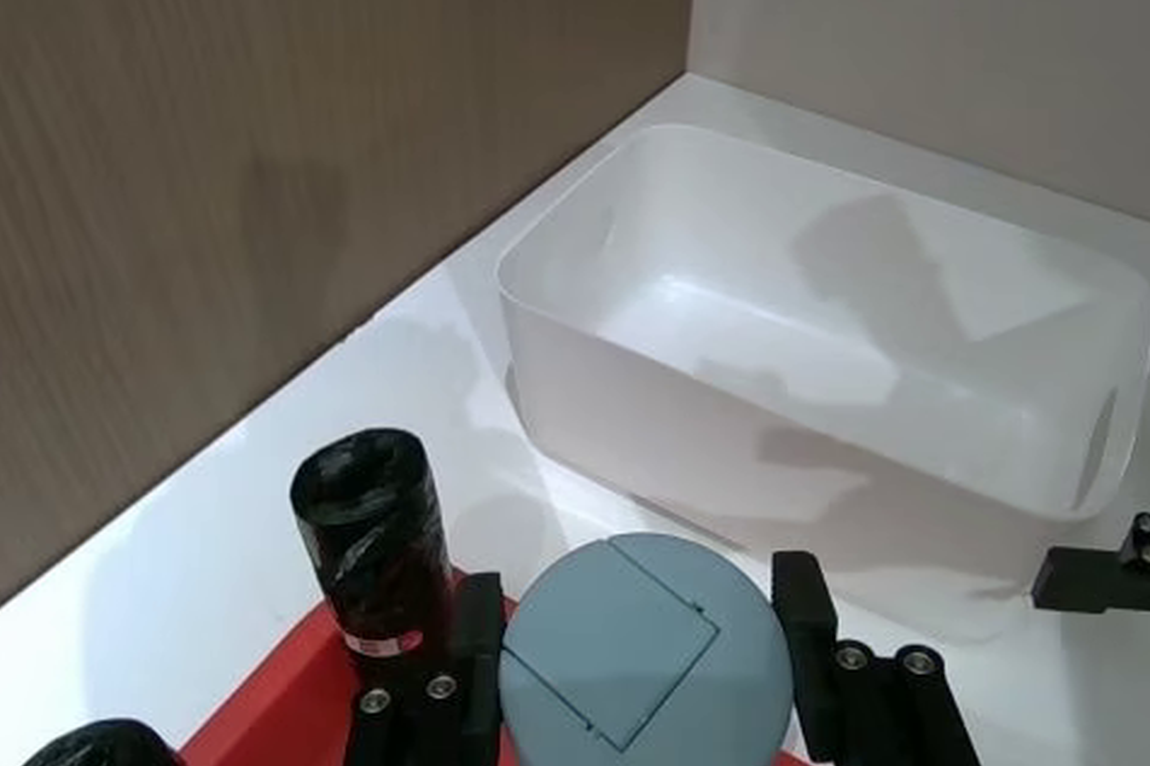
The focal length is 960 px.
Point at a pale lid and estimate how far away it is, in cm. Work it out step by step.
Pixel: (643, 672)
Edge pixels: (498, 682), (787, 654)
Size in the image = √((787 − 498)² + (682 − 654)²) = 290 px
Real size ≈ 4.9 cm
Distance = focal length × real size ÷ size in the image = 960 × 4.9 ÷ 290 = 16.2 cm
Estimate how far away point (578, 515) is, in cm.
50.9
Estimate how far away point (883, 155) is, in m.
0.800
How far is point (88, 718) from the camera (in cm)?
42.1
